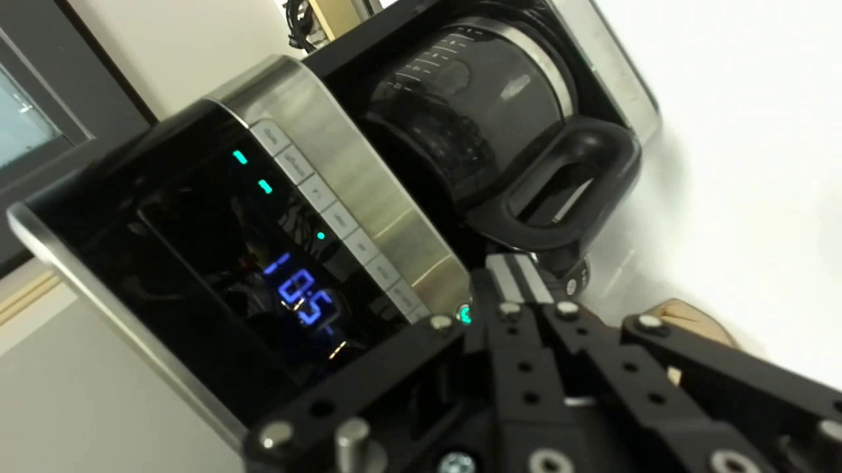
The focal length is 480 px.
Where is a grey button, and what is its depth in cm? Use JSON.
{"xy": [317, 192], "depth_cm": 22.4}
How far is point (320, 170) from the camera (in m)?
0.23
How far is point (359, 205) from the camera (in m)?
0.24
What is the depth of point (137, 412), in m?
0.44
